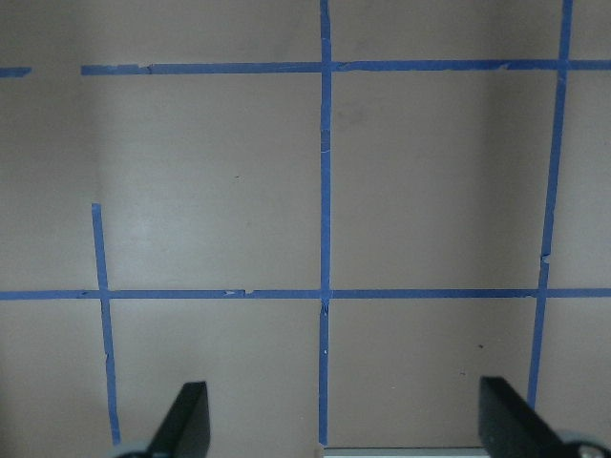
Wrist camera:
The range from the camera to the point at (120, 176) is 18.6 in.
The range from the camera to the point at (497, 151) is 18.2 in.
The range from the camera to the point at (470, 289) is 19.3 in.
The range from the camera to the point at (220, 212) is 18.8 in.
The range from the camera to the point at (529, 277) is 19.2 in.
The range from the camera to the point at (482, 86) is 17.7 in.
